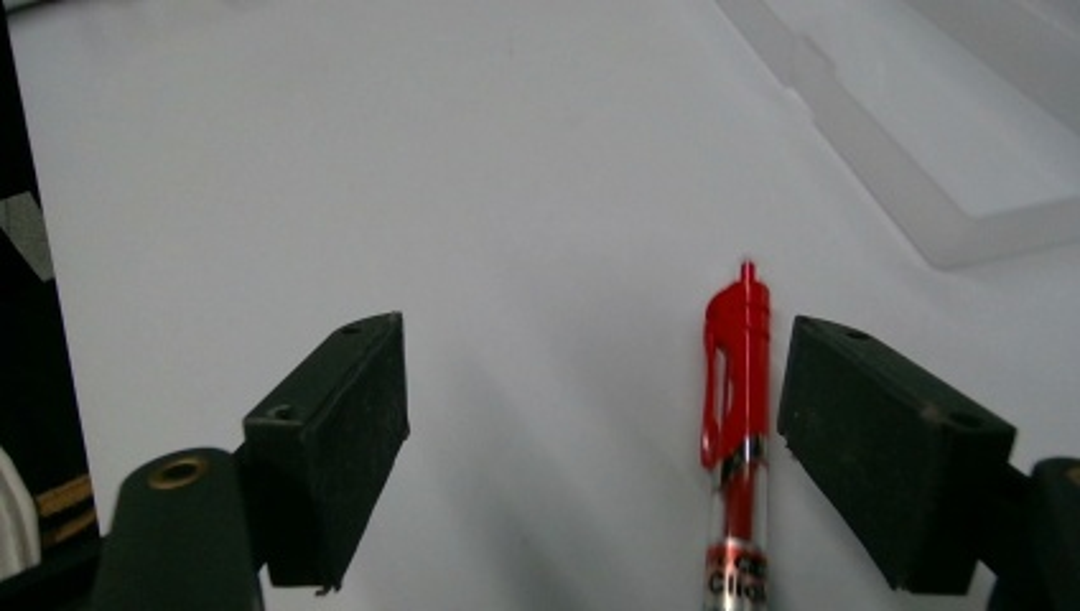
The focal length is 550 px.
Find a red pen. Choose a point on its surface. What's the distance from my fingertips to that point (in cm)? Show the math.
Where the fingertips would meet: pixel (582, 347), depth ≈ 11.2 cm
Red pen: pixel (737, 314), depth ≈ 14.5 cm
Forward = object depth - fingertip depth = 14.5 - 11.2 = 3.3 cm
Right of the fingertips ≈ 4.3 cm
Down from the fingertips ≈ -0.6 cm
Total distance = √(forward² + right² + down²) = √(3.3² + 4.3² + (-0.6)²) = 5.5 cm
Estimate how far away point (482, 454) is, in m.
0.137
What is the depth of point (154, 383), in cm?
16.5
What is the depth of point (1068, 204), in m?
0.155
